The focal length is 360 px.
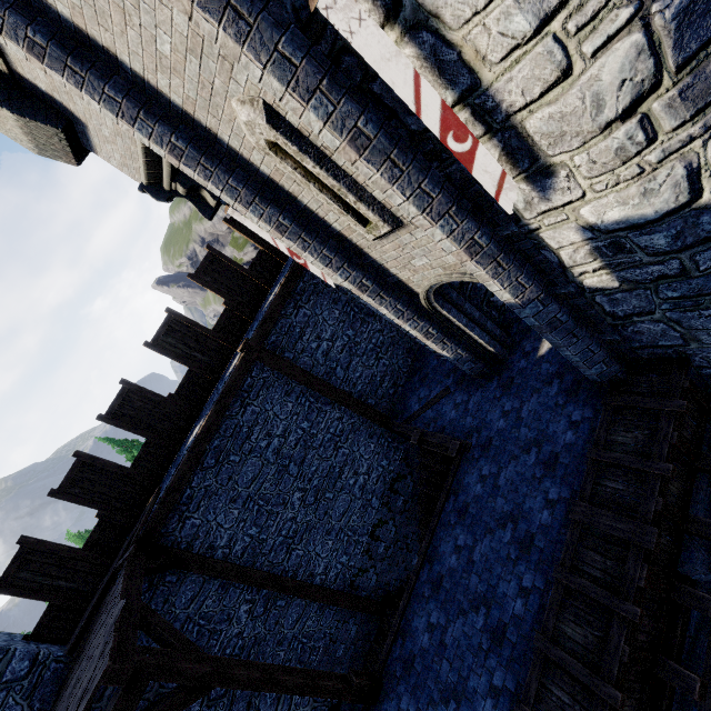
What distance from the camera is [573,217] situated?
421 centimetres

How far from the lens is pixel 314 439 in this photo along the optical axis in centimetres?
1012

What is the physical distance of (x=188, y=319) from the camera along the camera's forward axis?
31.0 ft

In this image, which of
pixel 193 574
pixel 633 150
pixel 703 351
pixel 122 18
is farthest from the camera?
pixel 193 574

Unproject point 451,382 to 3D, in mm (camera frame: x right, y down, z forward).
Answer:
(2655, 752, 9820)

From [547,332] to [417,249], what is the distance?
2.50 m

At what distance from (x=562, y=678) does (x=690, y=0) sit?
751 cm

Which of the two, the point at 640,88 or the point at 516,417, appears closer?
the point at 640,88

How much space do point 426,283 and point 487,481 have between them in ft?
14.1

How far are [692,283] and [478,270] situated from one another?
8.21ft

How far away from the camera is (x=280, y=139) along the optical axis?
4.88 m

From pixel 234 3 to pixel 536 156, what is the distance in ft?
10.5

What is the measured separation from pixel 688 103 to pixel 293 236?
534 cm

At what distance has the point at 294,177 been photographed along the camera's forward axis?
5.49 meters

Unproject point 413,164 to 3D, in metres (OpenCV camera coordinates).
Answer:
(0.67, -2.18, 4.07)

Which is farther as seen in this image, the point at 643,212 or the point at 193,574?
the point at 193,574

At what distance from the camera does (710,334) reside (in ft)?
16.4

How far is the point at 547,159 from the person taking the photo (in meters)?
3.71

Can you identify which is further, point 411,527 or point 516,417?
point 411,527

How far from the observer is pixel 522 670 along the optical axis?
17.7ft

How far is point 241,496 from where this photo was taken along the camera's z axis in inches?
360

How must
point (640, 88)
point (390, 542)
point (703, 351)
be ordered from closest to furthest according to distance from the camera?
point (640, 88)
point (703, 351)
point (390, 542)

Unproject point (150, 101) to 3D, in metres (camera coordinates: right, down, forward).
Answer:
(-3.13, -3.88, 5.43)
